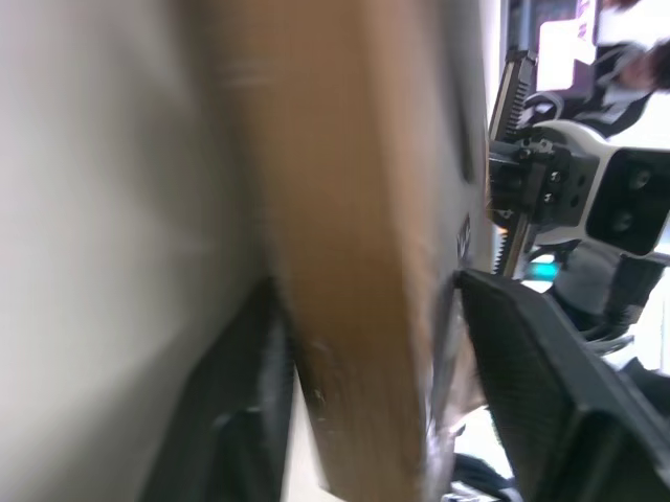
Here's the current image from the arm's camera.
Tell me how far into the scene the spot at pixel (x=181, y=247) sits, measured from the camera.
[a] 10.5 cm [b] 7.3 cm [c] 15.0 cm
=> [b] 7.3 cm
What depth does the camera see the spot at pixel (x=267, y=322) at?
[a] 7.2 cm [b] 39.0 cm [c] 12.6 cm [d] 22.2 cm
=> [a] 7.2 cm
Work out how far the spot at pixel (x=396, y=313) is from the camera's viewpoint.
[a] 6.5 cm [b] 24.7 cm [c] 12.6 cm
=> [a] 6.5 cm
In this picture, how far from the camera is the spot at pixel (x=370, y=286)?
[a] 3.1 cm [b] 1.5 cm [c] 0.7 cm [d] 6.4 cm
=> [d] 6.4 cm
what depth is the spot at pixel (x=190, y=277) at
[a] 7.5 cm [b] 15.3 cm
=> [a] 7.5 cm
